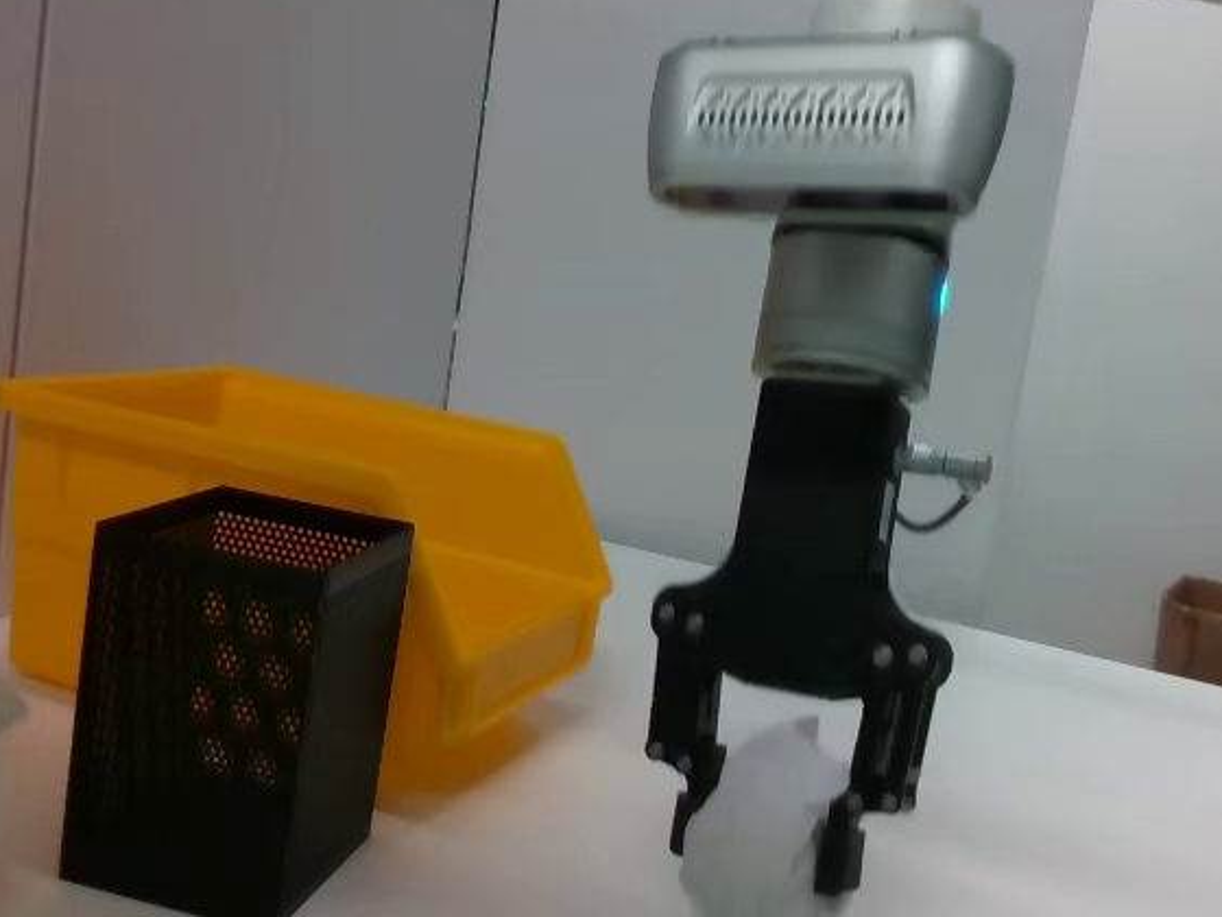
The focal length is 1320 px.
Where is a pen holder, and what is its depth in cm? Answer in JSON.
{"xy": [223, 699], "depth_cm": 38.9}
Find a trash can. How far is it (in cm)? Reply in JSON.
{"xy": [354, 503], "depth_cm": 47.3}
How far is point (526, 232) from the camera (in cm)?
95.9
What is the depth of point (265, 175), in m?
0.735
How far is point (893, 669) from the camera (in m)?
0.391
